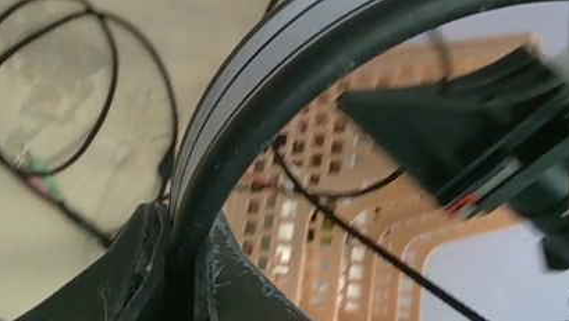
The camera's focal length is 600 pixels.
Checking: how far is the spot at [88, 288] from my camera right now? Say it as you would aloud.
Nine centimetres
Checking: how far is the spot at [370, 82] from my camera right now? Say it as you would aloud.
Fifty-seven centimetres
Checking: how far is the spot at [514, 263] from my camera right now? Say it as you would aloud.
Eighty-three centimetres
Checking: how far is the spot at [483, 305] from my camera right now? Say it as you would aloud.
Eighty-five centimetres
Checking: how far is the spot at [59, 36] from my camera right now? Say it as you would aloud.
Forty-three centimetres
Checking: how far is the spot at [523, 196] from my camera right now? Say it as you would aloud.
Thirty-seven centimetres
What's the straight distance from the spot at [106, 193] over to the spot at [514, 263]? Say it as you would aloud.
Fifty-eight centimetres
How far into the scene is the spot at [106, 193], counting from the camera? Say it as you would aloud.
Forty-seven centimetres
